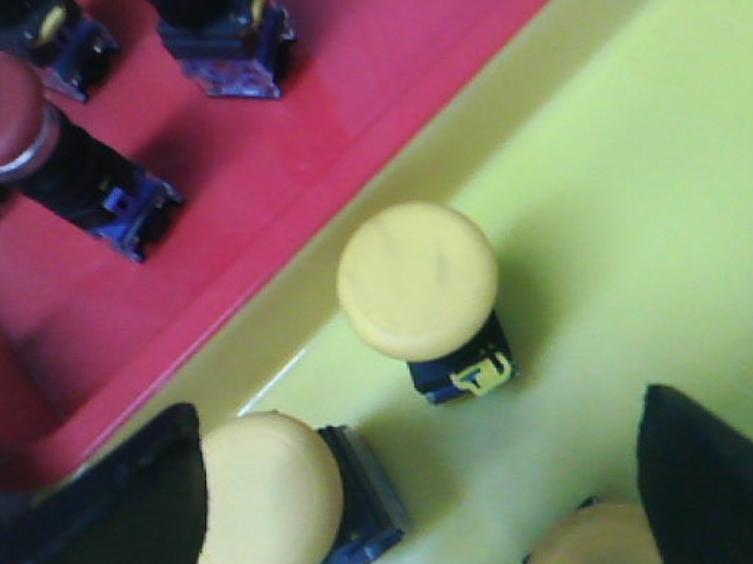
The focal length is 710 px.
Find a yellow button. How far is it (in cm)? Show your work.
Position in the image: (416, 269)
Opposite edges: (338, 281), (496, 281)
Size in pixels = 496 - 338 = 158 px
Actual size ≈ 3.8 cm
Distance = focal length * actual size / size in pixels = 710 * 3.8 / 158 = 17.1 cm
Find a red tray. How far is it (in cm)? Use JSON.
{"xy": [400, 12], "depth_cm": 28.3}
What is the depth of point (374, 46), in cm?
28.0
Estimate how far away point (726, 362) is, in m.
0.216
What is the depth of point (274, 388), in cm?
24.5
